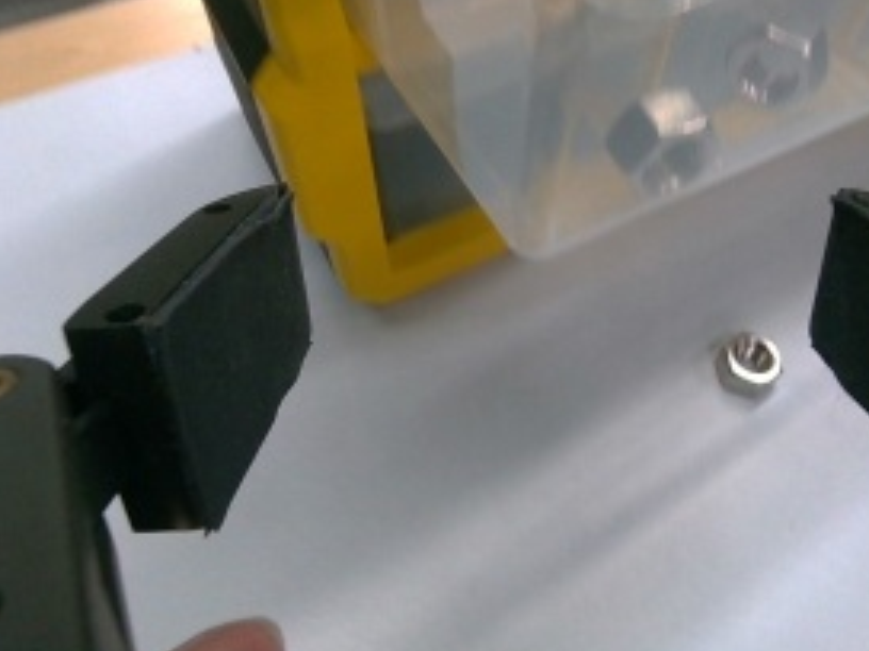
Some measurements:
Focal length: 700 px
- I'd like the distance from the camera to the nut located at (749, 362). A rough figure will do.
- It's about 26 cm away.
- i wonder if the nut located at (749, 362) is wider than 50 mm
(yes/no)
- no
